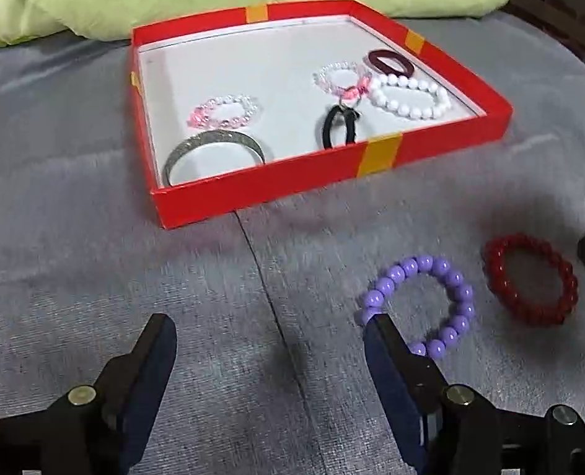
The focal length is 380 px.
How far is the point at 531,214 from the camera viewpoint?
0.719 feet

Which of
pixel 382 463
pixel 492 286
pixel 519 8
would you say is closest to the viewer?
pixel 382 463

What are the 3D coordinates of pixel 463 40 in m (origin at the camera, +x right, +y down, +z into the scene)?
(0.234, -0.259, 0.423)

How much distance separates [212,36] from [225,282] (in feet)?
1.00

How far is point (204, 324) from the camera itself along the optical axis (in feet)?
0.56

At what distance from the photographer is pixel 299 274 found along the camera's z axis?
0.19 m

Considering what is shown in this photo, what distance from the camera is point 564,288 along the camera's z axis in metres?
0.18

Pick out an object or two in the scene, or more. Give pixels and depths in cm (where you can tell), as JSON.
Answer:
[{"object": "purple bead bracelet", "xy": [418, 304]}, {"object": "silver bangle", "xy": [214, 153]}, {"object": "red box", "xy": [442, 143], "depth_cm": 24.1}, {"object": "red bead bracelet", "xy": [529, 287]}]

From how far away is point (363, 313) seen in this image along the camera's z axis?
0.575ft

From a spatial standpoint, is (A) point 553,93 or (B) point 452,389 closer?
(B) point 452,389

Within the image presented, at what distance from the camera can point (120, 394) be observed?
75mm

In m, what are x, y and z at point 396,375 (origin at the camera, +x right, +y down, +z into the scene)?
(0.027, 0.035, 0.089)

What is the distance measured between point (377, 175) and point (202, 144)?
11.8 cm

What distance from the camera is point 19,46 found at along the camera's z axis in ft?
1.14

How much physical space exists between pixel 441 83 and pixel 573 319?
23.7 centimetres

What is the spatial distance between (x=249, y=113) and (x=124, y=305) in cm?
16.7

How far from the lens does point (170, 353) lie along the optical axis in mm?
109

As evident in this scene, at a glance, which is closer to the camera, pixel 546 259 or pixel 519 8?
pixel 546 259
